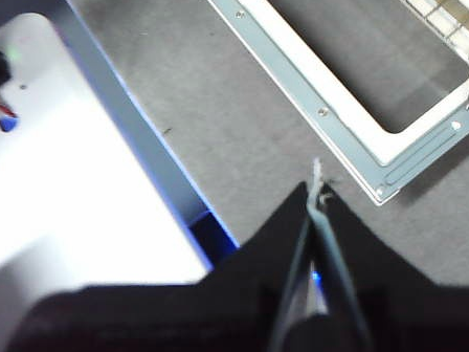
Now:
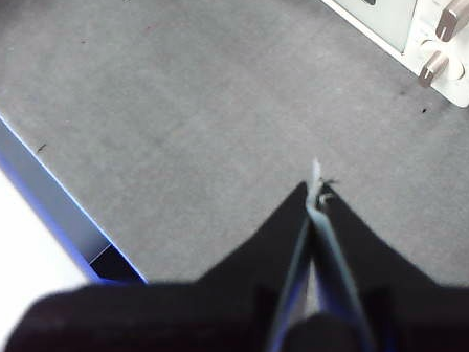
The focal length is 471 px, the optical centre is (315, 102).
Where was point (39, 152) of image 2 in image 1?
[165, 134]
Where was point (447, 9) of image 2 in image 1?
out of view
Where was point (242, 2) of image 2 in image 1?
[367, 8]
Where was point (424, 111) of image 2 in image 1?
out of view
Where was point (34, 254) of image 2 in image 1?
[153, 231]
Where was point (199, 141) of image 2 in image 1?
[315, 143]
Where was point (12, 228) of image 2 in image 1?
[134, 204]
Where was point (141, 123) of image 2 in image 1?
[261, 118]
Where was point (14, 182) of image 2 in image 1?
[139, 161]
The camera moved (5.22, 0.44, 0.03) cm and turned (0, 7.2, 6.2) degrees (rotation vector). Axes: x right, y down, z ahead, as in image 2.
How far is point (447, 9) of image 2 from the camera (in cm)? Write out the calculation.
Same point in image 1: out of view, so can't triangulate
Estimated depth ≈ 25.6 cm
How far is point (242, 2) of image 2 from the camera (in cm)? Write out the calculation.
Same point in image 1: (367, 8)
Lens distortion: small
With the camera's turn undone = (367, 8) rotated by (0, -7.2, -6.2) degrees = (297, 7)
Disparity in x = 297 - 242 = 55 px
Pixels from centre = 297 - 315 = -18 px
Depth = (focal length · move right - pixels from centre · move ahead) / disparity = (471 · 5.22 - (-18) · 0.03) / 55 = (2458.62 - (-0.54)) / 55 = 2459.16 / 55 = 44.7 cm
